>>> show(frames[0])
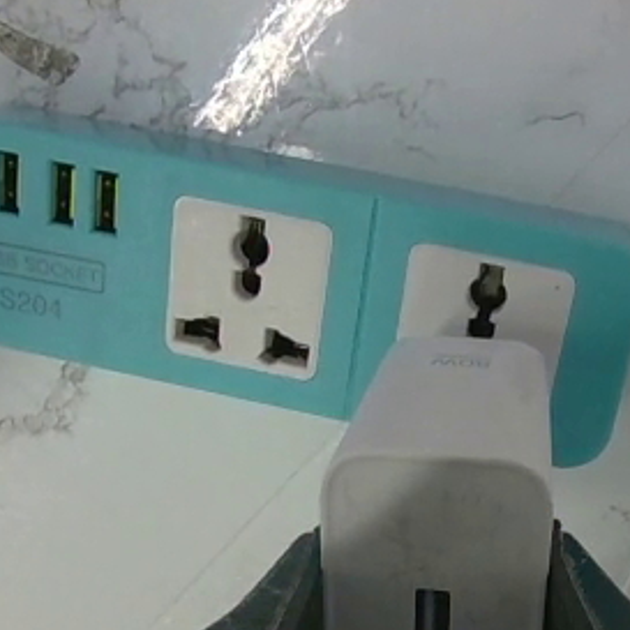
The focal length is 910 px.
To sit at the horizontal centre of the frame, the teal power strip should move right.
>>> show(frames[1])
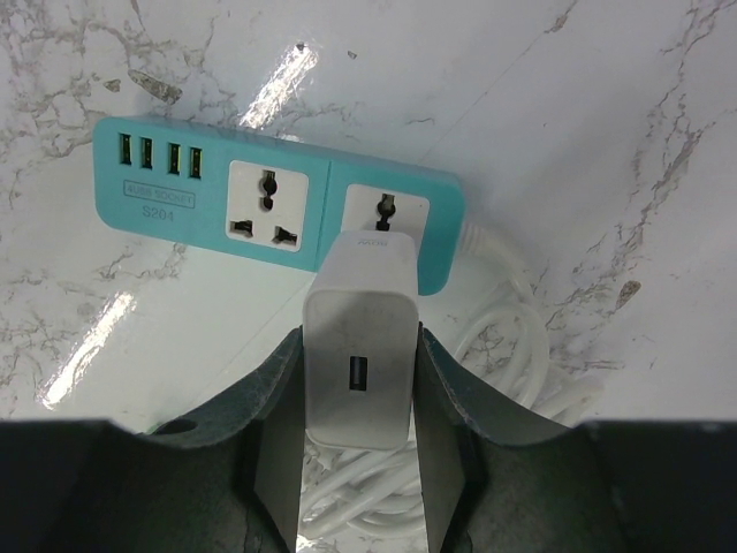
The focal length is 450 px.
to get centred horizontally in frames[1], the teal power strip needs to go right.
